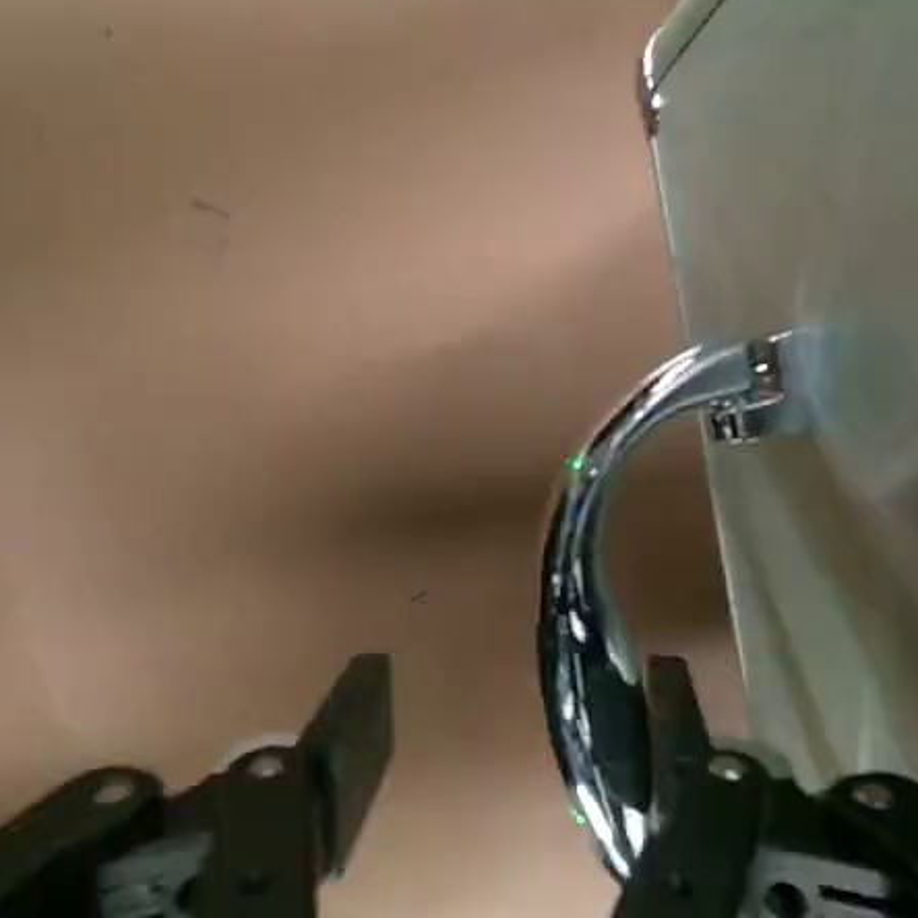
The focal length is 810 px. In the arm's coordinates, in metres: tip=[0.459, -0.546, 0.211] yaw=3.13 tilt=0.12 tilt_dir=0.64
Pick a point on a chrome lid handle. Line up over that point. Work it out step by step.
Chrome lid handle: at (592, 586)
Going straight down, the gripper lands at: (526, 677)
Offset right in the picture ≈ 0.013 m
Offset up in the picture ≈ 0.019 m
Picture right, in the arm's axes = (cos(yaw), sin(yaw)) = (cos(3.13), sin(3.13)) = (-1.000, 0.012)
Picture up, in the arm's axes = (-sin(yaw), cos(yaw)) = (-0.012, -1.000)
Move = offset right × picture right + offset up × picture up = 0.013 × (-1.000, 0.012) + 0.019 × (-0.012, -1.000) = (-0.013, -0.019) m
New position = tip + move = (0.459, -0.546) + (-0.013, -0.019) = (0.446, -0.565) m
Length of the move = √((-0.013)² + (-0.019)²) = 0.023 m
Lined up already (within 0.02 m)? 0.023 ≥ 0.02, so no
